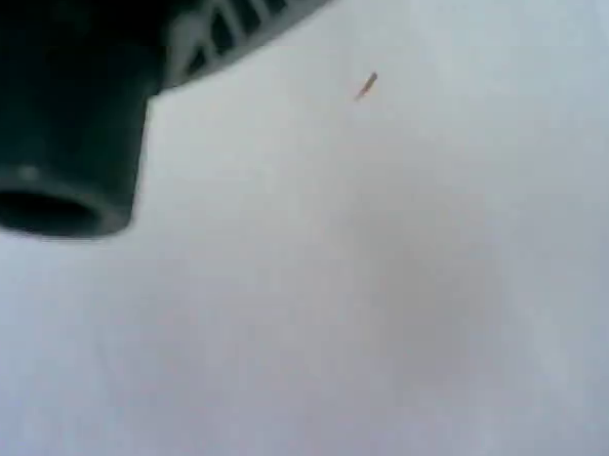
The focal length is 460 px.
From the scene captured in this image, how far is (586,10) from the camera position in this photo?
16.4 centimetres

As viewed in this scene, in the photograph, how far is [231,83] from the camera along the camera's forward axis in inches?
7.58

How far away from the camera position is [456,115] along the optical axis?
7.09 inches

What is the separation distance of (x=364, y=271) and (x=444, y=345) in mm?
47

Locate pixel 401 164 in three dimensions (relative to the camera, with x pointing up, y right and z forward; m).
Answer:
(0.026, 0.039, 0.188)

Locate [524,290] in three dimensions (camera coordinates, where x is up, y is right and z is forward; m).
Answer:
(-0.025, 0.089, 0.190)

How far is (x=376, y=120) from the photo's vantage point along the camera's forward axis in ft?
0.610

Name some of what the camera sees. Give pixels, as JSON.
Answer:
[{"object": "dark hollow sleeve", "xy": [58, 114]}]

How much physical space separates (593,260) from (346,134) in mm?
108

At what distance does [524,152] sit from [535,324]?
7.0 cm

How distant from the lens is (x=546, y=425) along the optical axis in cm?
20.1

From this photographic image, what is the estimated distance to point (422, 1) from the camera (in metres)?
0.173

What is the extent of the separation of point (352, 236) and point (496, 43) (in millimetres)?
91

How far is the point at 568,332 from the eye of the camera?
191mm

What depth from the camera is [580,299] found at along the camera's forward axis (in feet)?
0.614
